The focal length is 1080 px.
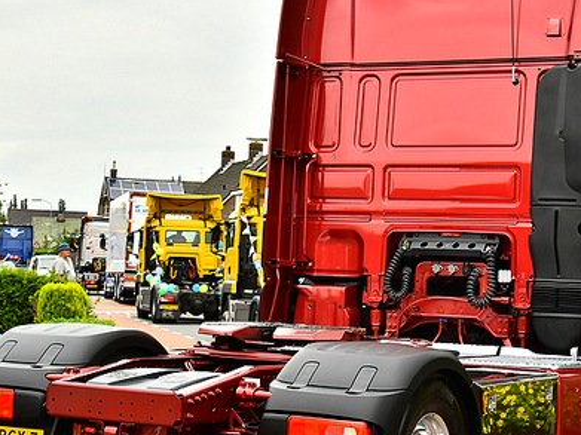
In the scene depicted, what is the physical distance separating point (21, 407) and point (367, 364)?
1.66m

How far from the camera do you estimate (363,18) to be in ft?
24.4

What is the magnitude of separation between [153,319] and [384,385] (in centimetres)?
2642

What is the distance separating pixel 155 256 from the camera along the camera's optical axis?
97.9ft

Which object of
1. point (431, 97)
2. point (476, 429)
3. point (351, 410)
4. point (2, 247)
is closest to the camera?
point (351, 410)

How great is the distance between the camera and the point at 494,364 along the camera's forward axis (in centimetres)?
554

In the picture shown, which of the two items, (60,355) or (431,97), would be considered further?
(431,97)

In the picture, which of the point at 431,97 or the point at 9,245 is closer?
the point at 431,97

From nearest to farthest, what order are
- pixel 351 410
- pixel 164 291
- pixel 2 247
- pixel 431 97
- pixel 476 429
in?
pixel 351 410 → pixel 476 429 → pixel 431 97 → pixel 164 291 → pixel 2 247

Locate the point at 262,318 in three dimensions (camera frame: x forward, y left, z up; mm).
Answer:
(7181, 187, -671)

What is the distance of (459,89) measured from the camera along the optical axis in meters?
7.04

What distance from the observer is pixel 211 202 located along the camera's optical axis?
3060 cm

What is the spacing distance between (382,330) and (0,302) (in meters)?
12.8

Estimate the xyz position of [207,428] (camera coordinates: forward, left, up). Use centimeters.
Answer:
(433, 33, -84)

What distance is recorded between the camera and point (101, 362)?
17.2 feet

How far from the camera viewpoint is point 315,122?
24.2 feet

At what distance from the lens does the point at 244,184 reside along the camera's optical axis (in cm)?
2040

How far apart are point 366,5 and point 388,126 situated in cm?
91

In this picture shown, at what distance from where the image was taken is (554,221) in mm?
6578

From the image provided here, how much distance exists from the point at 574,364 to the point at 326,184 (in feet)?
6.97

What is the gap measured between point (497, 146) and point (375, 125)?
2.80 feet

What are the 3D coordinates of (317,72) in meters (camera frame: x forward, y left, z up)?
(7.45, -0.19, 1.01)

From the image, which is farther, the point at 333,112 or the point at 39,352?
the point at 333,112
